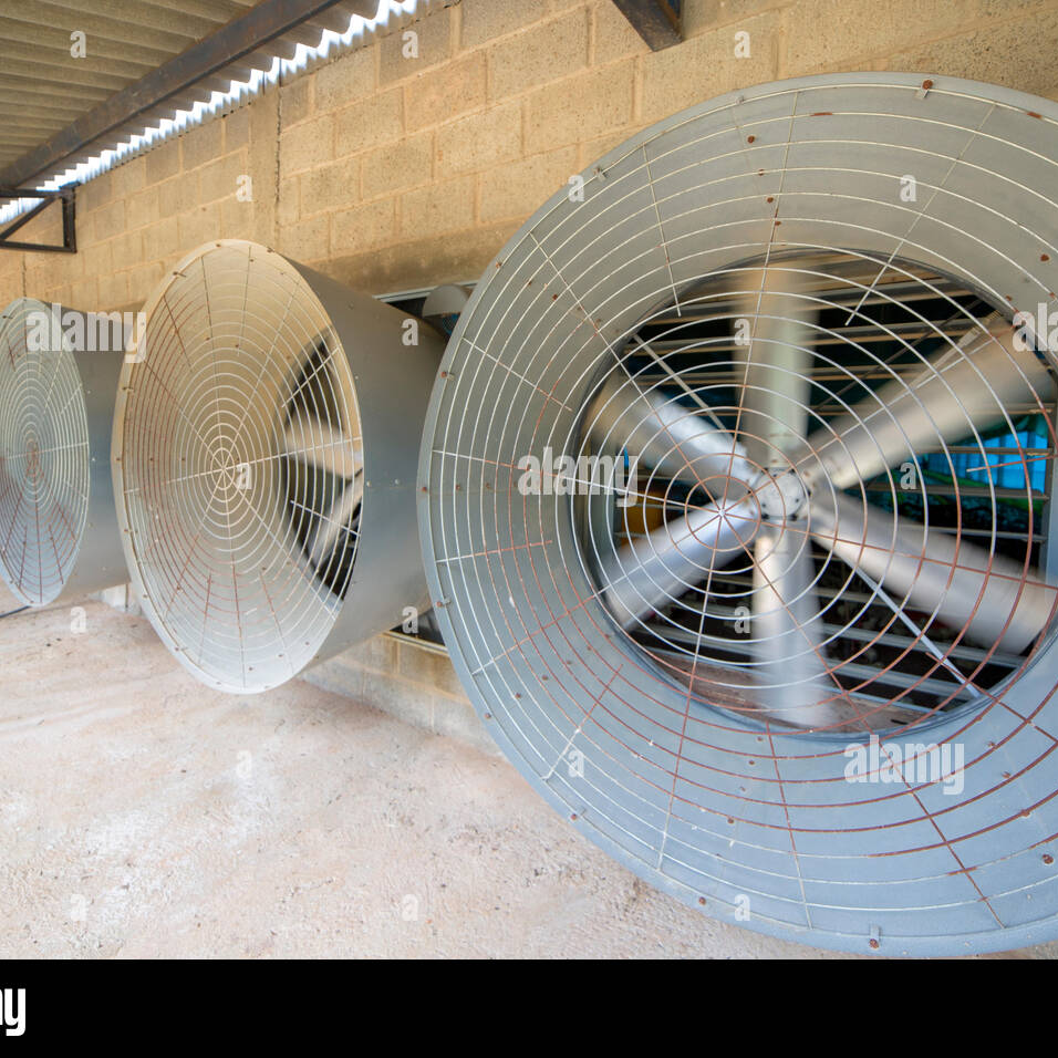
The cylindrical fan housing @ x=269, y=465 lies at roughly 2.5 m from the camera.
From the cylindrical fan housing @ x=269, y=465 to the fan blade @ x=937, y=573 it is 2.0 m.
The camera is separated from the fan blade @ x=937, y=573 by 1.8 m.
The distance from the camera to the spot at pixel x=474, y=502 is 2.0 m.
The estimated depth of the spot at pixel x=782, y=505 from the camera is 1.9 m.
The range from the camera to the spot at pixel x=548, y=436 is 2.1 m.
Straight-line distance, the spot at pixel x=782, y=505 to the spot at pixel x=474, y=502: 0.8 m.
In this image, the depth of the spot at pixel x=1035, y=34 is roughly 1.7 m.
